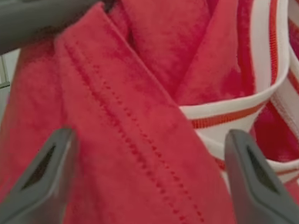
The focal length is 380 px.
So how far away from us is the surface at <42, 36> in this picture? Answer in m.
0.122 metres
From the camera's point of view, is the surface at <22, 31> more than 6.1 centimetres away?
yes
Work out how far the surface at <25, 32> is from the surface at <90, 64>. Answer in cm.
2.3 centimetres
